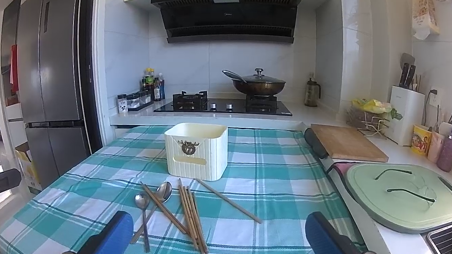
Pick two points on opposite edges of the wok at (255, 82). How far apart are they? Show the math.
Physical span ≈ 30.1 cm
Edges: (232, 82), (285, 82)
Span in pixels = 285 - 232 = 53 px
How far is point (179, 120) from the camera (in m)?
1.020
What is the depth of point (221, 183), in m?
0.563
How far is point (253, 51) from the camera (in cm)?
136.3
